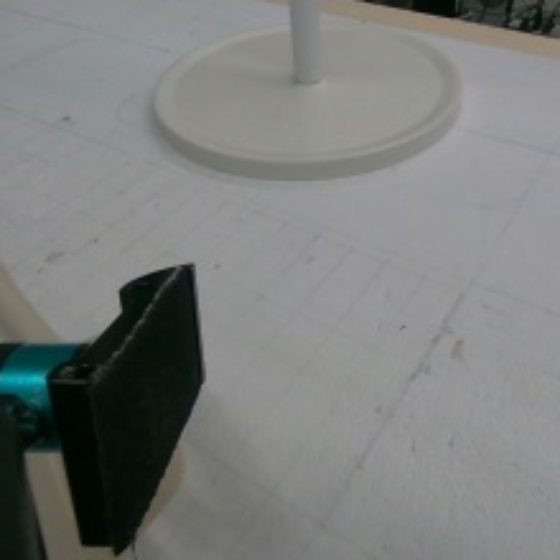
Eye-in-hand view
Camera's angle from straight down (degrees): 46°
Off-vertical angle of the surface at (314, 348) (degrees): 90°
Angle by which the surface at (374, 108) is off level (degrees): 1°
